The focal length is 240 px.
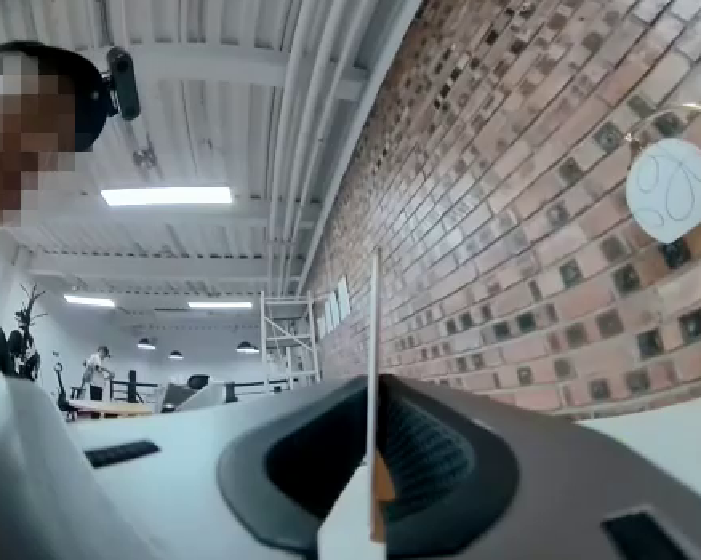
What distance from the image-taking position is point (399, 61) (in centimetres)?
90.7

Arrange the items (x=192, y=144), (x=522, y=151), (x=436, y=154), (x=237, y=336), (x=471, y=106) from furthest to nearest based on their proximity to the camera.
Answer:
(x=237, y=336) → (x=192, y=144) → (x=436, y=154) → (x=471, y=106) → (x=522, y=151)

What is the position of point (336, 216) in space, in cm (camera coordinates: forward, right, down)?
(197.3, -11.9, -52.7)

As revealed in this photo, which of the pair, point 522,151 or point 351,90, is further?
point 351,90

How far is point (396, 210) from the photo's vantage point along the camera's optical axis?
103.0cm

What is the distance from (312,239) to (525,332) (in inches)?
116.63

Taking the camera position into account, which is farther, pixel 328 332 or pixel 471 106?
pixel 328 332

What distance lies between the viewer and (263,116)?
1728mm

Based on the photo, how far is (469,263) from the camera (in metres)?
0.64

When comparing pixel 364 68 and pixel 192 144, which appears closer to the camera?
pixel 364 68

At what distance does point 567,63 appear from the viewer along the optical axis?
268 mm

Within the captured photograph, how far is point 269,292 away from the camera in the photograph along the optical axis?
427.6 centimetres

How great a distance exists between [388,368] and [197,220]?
101.77 inches

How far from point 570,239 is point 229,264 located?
4.24 metres

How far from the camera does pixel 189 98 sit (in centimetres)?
143.2

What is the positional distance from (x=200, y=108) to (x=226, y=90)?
0.28 metres

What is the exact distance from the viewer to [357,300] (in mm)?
1527

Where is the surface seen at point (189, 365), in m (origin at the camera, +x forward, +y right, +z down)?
(4.479, -3.284, 1.806)

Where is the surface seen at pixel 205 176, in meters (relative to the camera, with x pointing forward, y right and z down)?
(2.229, -1.554, -1.041)

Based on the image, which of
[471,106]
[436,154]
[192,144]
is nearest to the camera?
[471,106]

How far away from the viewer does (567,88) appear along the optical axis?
0.29m

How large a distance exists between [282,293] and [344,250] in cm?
299.4

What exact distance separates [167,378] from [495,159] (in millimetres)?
6137
